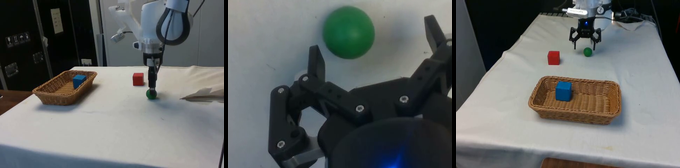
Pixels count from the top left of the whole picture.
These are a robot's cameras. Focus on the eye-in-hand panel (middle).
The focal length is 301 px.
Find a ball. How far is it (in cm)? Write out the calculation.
Position in the image: (349, 32)
Opposite edges: (322, 32), (374, 32)
Size in pixels = 374 - 322 = 52 px
Real size: about 4.3 cm
Depth = focal length * real size / size in pixels = 301 * 4.3 / 52 = 24.9 cm
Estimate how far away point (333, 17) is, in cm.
24.2
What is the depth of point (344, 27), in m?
0.236
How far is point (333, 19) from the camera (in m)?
0.241
